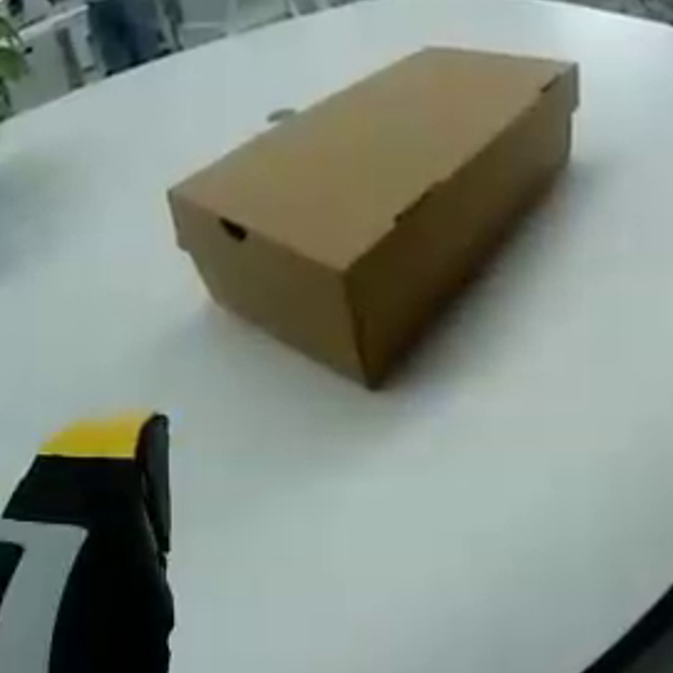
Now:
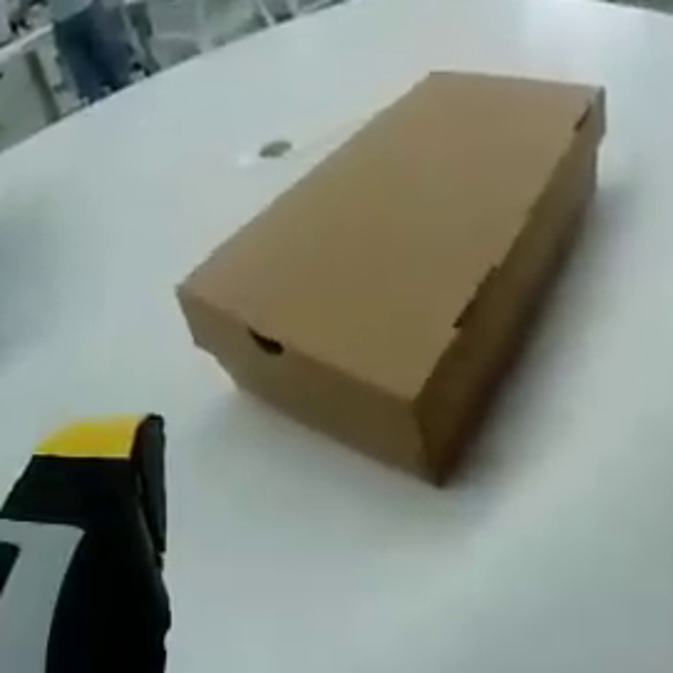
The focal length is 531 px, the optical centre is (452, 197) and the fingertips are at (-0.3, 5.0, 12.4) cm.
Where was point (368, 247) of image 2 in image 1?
[336, 164]
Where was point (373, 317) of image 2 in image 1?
[327, 213]
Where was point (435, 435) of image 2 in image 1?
[372, 331]
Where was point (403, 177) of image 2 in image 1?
[380, 117]
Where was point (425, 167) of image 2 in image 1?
[401, 111]
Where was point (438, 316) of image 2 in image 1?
[380, 211]
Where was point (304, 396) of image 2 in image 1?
[264, 296]
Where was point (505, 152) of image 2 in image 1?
[473, 103]
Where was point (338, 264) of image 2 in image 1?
[308, 176]
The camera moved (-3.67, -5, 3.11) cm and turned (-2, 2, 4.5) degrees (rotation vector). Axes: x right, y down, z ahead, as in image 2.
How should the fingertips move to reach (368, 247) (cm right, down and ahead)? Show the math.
Same point in image 1: (336, 164)
Lens distortion: small
Corrected for the turn = (336, 164) rotated by (2, -2, -4.5) degrees = (313, 155)
Shift in y = 155 − 247 = -92 px
Pixels from centre = 155 − 197 = -42 px
Depth = (focal length × move down − pixels from centre × move ahead) ÷ shift = (531 × (-5) − (-42) × 3.11) ÷ (-92) = (-2655 − (-130.62)) ÷ (-92) = -2524.38 ÷ (-92) = 27.4 cm
Right of the camera = (x − centre x) × depth ÷ focal length = (368 − 452) × 27.4 ÷ 531 = -4.3 cm
Down from the camera = (y − centre y) × depth ÷ focal length = (247 − 197) × 27.4 ÷ 531 = 2.6 cm
Offset = (right, down, depth) − fingertips = (-4.3, 2.6, 27.4) − (-0.3, 5.0, 12.4) = (-4.0, -2.4, 15.0) cm
Between the fingers? no
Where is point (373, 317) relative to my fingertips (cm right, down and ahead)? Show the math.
Same point in image 1: (327, 213)
Lens distortion: small
Corrected for the turn = (327, 213) rotated by (2, -2, -4.5) degrees = (308, 205)
Shift in y = 205 − 317 = -112 px
Pixels from centre = 205 − 197 = 8 px
Depth = (focal length × move down − pixels from centre × move ahead) ÷ shift = (531 × (-5) − 8 × 3.11) ÷ (-112) = (-2655 − 24.88) ÷ (-112) = -2679.88 ÷ (-112) = 23.9 cm
Right of the camera = (x − centre x) × depth ÷ focal length = (373 − 452) × 23.9 ÷ 531 = -3.6 cm
Down from the camera = (y − centre y) × depth ÷ focal length = (317 − 197) × 23.9 ÷ 531 = 5.4 cm
Offset = (right, down, depth) − fingertips = (-3.6, 5.4, 23.9) − (-0.3, 5.0, 12.4) = (-3.3, 0.4, 11.5) cm
Between the fingers? no
